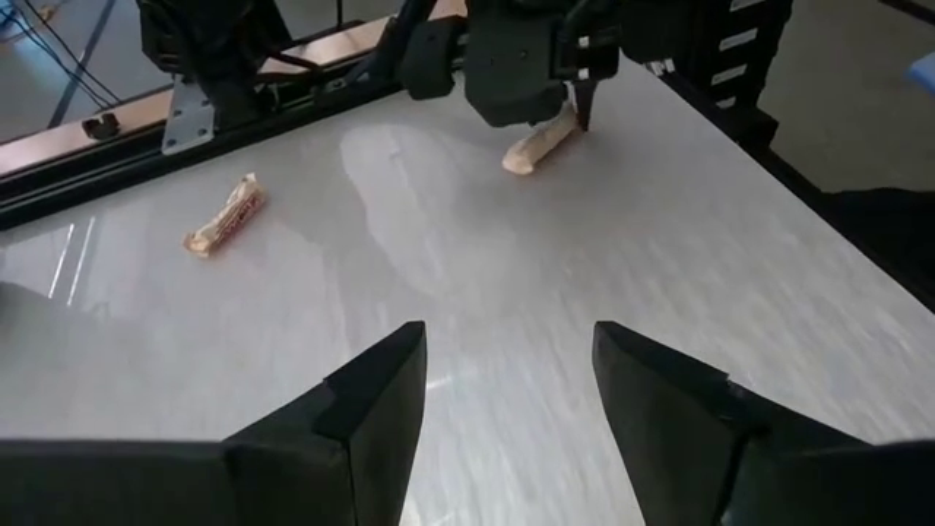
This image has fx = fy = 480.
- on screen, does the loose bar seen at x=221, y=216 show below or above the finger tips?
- Above.
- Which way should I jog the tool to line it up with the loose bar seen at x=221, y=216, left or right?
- Left.
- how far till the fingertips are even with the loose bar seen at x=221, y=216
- 10.4 in.
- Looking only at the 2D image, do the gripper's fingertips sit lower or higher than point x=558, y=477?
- Higher.
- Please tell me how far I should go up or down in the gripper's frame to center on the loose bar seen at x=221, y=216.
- Down 1.3 in.
